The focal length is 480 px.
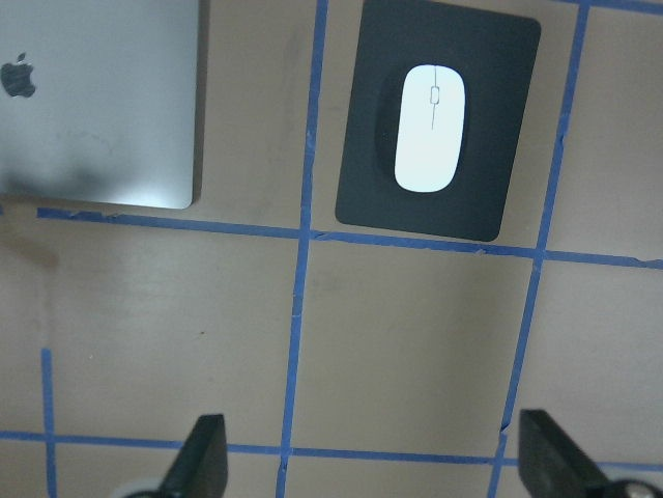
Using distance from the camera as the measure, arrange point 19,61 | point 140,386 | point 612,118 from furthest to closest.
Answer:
point 140,386 → point 612,118 → point 19,61

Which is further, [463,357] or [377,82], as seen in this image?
[463,357]

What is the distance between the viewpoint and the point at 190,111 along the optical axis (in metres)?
0.43

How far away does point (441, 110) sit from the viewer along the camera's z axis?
430 mm

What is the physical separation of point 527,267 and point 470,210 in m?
0.09

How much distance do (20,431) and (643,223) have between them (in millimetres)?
680

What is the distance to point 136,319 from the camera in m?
0.48

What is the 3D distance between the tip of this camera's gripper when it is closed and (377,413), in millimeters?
382

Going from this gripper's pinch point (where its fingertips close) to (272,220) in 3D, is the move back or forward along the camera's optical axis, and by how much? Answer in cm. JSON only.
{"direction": "forward", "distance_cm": 30.7}

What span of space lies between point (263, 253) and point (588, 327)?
1.155 feet

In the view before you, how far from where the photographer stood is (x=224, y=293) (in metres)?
0.48

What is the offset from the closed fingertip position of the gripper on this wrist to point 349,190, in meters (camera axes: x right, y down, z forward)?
(0.004, -0.114, 0.304)

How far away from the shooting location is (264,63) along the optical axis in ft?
1.43

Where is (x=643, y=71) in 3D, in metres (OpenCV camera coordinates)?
(0.296, -0.170, 0.457)

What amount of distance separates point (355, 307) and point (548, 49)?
12.04 inches

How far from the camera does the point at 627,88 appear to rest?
460 mm

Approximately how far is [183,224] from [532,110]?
35.1 centimetres

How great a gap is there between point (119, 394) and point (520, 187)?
0.46 meters

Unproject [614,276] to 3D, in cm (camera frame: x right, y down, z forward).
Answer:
(29.3, 2.9, 50.2)

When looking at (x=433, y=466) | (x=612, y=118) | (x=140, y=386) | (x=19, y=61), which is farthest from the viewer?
(x=433, y=466)

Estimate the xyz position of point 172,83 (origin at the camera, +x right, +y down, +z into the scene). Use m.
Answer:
(-0.143, -0.147, 0.428)

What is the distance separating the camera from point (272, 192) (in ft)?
1.51

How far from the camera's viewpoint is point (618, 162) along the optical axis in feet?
1.56

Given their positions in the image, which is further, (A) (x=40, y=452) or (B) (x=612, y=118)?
(A) (x=40, y=452)

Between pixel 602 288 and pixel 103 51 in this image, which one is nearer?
pixel 103 51

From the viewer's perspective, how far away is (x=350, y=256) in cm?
48.0

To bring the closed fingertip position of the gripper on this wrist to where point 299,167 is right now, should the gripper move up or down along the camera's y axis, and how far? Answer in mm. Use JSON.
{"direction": "up", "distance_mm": 135}
